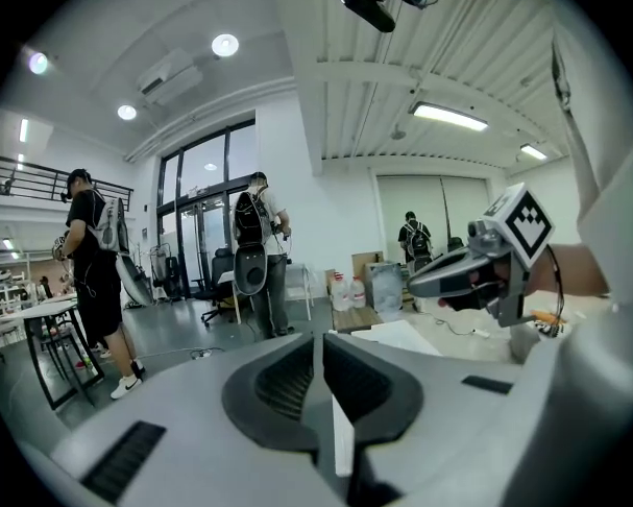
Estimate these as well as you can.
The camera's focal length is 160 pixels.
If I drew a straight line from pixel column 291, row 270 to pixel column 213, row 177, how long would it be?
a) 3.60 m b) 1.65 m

a)

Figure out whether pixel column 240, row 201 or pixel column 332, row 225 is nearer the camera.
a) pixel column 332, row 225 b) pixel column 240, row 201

b)

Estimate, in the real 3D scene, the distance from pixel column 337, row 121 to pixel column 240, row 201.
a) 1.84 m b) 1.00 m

a)

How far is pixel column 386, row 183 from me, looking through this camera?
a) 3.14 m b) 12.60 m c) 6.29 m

a)

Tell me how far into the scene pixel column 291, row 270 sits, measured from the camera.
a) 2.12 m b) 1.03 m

a)

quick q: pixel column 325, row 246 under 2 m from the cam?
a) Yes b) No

b)

